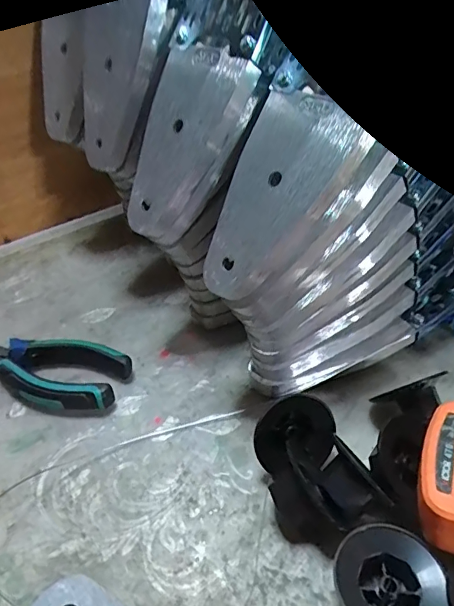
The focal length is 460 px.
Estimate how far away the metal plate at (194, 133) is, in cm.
29.3
